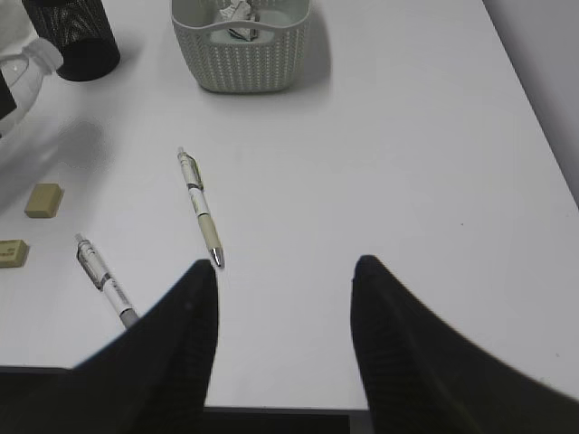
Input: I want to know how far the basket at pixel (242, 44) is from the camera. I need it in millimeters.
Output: 446 mm from the camera.
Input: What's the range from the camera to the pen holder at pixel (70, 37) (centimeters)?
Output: Maybe 49.2 cm.
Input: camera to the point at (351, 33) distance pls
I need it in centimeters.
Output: That's 58.6 cm.
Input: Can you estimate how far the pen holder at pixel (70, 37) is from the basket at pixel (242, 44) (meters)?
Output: ~0.201 m
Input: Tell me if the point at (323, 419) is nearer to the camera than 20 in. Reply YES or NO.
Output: YES
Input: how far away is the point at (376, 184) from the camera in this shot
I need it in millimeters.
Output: 437 mm.
